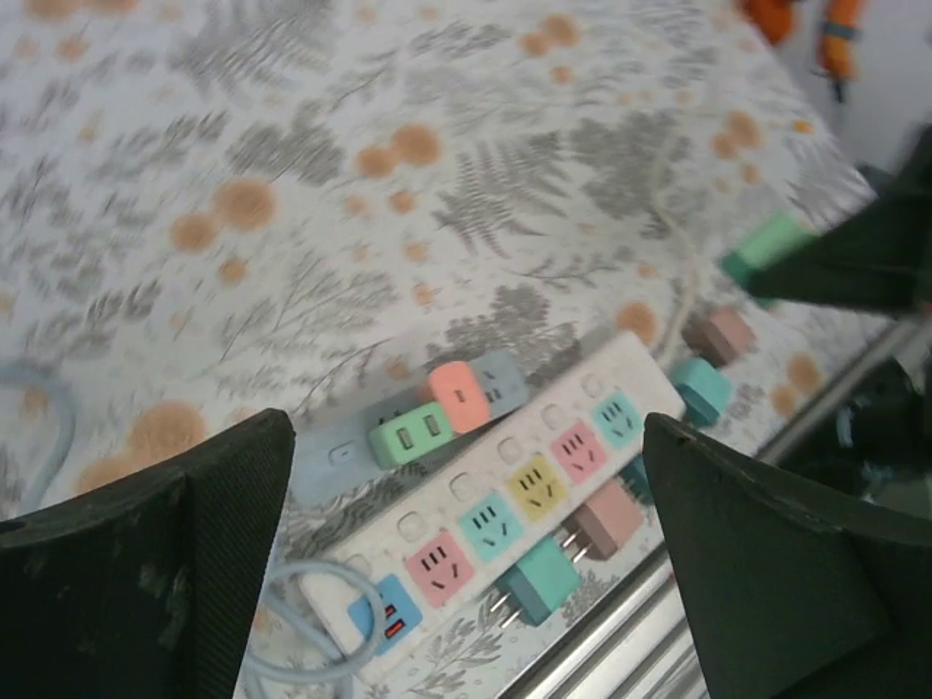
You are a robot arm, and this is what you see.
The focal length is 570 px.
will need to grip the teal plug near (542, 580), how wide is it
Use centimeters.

4.6cm

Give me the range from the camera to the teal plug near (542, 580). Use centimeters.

Depth: 37.5cm.

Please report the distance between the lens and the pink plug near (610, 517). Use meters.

Close to 0.401m.

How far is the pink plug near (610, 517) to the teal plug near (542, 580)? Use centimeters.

It comes to 6.7cm.

